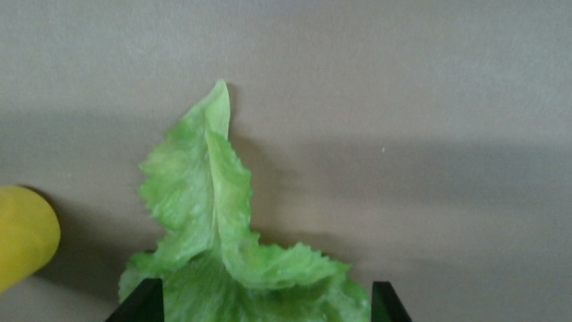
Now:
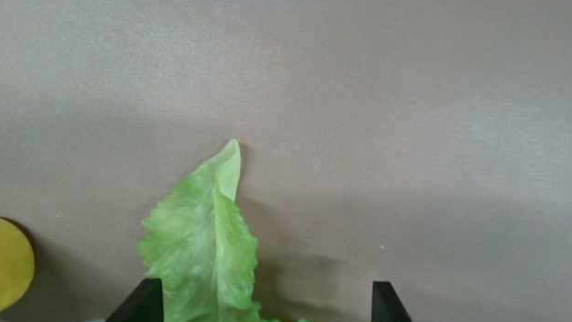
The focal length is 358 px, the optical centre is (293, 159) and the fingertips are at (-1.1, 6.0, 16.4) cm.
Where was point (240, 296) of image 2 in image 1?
[239, 227]
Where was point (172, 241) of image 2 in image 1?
[170, 183]
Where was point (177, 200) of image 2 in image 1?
[172, 144]
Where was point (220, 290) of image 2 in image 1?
[220, 224]
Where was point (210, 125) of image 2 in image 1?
[199, 68]
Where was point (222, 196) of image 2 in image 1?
[215, 134]
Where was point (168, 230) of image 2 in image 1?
[166, 172]
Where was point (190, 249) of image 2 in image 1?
[189, 190]
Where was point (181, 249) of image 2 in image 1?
[180, 190]
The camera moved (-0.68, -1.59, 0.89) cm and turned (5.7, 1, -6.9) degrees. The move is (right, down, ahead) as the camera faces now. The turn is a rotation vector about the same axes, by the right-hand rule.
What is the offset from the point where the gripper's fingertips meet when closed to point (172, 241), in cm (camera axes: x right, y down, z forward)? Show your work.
In image 1: (170, 183)
Lens distortion: small
With the camera's turn undone = (170, 183) rotated by (-5.7, -1, 6.9) degrees = (158, 204)
Disparity in y = 204 - 241 = -37 px
Pixels from centre = 204 - 159 = 45 px
Depth = (focal length * move down - pixels from centre * move ahead) / disparity = (358 * (-1.59) - 45 * 0.89) / (-37) = (-569.22 - 40.05) / (-37) = -609.27 / (-37) = 16.5 cm
Right of the camera = (x - centre x) * depth / focal length = (172 - 293) * 16.5 / 358 = -5.6 cm
Down from the camera = (y - centre y) * depth / focal length = (241 - 159) * 16.5 / 358 = 3.8 cm
From the fingertips = (right, down, depth) - fingertips = (-5.6, 3.8, 16.5) - (-1.1, 6.0, 16.4) = (-4.5, -2.2, 0.1) cm
Would the fingertips close on that exact spot? no
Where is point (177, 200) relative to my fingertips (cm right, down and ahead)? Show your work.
In image 1: (172, 144)
Lens distortion: small
With the camera's turn undone = (172, 144) rotated by (-5.7, -1, 6.9) degrees = (166, 165)
Disparity in y = 165 - 200 = -35 px
Pixels from centre = 165 - 159 = 6 px
Depth = (focal length * move down - pixels from centre * move ahead) / disparity = (358 * (-1.59) - 6 * 0.89) / (-35) = (-569.22 - 5.34) / (-35) = -574.56 / (-35) = 16.4 cm
Right of the camera = (x - centre x) * depth / focal length = (177 - 293) * 16.4 / 358 = -5.3 cm
Down from the camera = (y - centre y) * depth / focal length = (200 - 159) * 16.4 / 358 = 1.9 cm
From the fingertips = (right, down, depth) - fingertips = (-5.3, 1.9, 16.4) - (-1.1, 6.0, 16.4) = (-4.2, -4.1, 0.0) cm
Would the fingertips close on that exact spot? no
